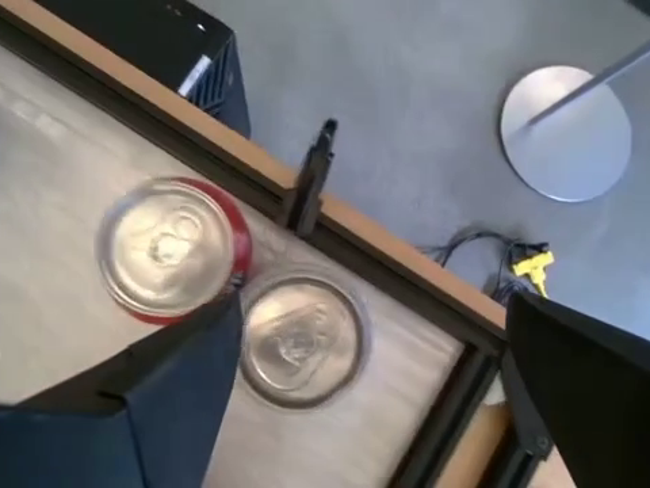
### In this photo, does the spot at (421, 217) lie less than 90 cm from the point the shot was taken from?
No

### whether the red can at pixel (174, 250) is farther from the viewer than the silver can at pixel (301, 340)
No

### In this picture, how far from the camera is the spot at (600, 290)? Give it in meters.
Around 1.326 m

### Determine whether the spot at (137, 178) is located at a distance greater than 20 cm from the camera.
Yes

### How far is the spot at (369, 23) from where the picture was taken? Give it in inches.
Around 51.9 in

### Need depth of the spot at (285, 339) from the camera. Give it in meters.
Around 0.306 m

